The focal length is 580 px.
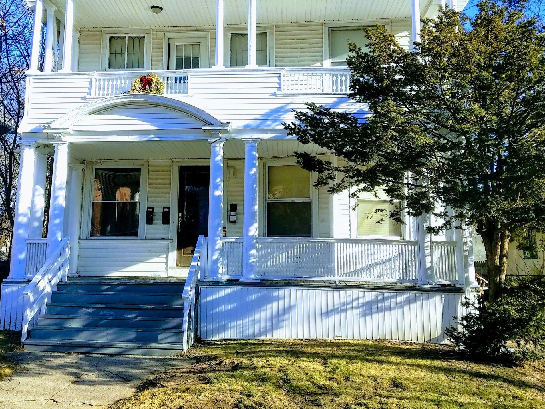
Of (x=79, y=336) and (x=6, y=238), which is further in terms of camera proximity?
(x=6, y=238)

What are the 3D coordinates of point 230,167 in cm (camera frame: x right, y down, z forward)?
(-98, -86, 1355)

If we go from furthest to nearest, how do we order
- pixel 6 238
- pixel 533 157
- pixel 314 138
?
pixel 6 238 > pixel 314 138 > pixel 533 157

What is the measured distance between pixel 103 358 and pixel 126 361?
42 centimetres

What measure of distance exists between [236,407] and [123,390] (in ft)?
5.53

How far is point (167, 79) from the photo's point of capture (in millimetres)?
11869

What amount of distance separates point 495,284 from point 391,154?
2.46m

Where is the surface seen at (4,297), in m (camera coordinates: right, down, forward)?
(-5.01, 1.74, 10.75)

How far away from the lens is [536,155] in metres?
7.57

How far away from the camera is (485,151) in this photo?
7860mm

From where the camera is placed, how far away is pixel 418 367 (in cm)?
812

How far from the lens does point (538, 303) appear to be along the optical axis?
8446 millimetres

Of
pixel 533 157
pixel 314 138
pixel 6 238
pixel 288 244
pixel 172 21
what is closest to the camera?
pixel 533 157

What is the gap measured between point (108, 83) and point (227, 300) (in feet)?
16.4

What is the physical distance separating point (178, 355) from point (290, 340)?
2162mm

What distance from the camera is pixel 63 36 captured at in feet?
41.3

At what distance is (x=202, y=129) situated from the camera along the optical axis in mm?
11311

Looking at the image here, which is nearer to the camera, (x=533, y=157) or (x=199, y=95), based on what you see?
(x=533, y=157)

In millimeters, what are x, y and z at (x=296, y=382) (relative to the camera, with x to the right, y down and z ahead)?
(273, 2140, 7309)

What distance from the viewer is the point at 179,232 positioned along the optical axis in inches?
531

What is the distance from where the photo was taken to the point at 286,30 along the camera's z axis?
13.6 metres

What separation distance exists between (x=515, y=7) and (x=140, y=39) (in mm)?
8520

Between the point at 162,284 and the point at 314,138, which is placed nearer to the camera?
the point at 314,138
